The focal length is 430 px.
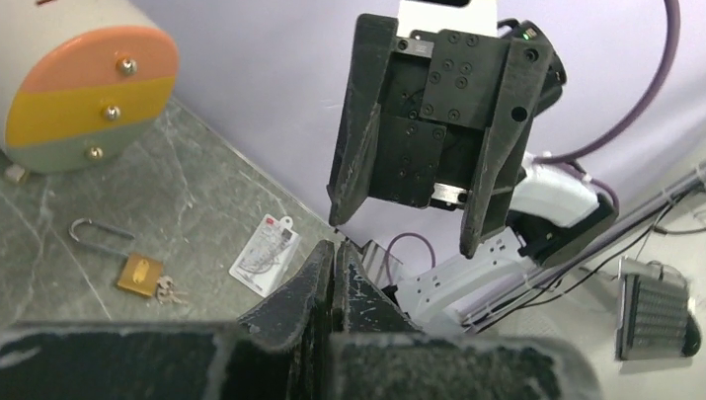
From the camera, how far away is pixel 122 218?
62.5cm

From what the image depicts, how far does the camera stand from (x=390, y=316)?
83 millimetres

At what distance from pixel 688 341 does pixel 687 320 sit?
0.153 feet

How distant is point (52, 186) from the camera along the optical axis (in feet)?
1.934

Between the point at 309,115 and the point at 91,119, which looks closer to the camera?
the point at 91,119

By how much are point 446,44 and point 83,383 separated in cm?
23.5

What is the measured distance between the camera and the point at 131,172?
0.687 metres

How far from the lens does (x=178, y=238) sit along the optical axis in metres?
0.660

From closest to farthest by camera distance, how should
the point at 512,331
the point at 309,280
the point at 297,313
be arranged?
the point at 297,313 → the point at 309,280 → the point at 512,331

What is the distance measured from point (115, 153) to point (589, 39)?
0.790 m

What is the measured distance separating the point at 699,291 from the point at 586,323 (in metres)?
0.261

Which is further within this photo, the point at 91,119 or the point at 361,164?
the point at 91,119

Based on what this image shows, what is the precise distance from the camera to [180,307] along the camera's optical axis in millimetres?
589

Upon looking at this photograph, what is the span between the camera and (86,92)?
0.506 metres

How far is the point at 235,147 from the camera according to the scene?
0.943 metres

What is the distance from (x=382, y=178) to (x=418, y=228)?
691 millimetres

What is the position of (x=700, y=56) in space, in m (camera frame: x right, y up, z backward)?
(0.573, 0.236, -0.691)

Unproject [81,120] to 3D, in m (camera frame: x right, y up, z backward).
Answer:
(-0.342, 0.101, -0.534)

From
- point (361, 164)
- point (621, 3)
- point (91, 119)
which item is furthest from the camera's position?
point (621, 3)

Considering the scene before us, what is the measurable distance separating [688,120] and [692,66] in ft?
0.315

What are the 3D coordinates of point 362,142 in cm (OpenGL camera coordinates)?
(0.5, 2.7, -20.1)

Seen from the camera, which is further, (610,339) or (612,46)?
(610,339)

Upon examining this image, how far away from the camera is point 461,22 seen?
246mm
